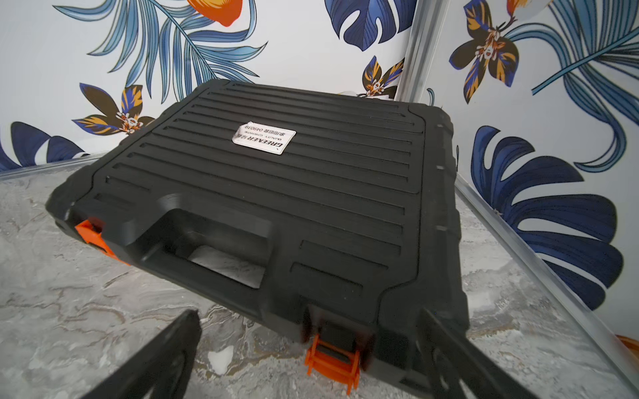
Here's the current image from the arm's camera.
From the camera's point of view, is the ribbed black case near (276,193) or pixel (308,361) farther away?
The ribbed black case near (276,193)
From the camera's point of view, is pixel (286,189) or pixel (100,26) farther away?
Pixel (100,26)
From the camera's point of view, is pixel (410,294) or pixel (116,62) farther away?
Pixel (116,62)
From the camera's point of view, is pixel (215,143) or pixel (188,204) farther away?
Pixel (215,143)
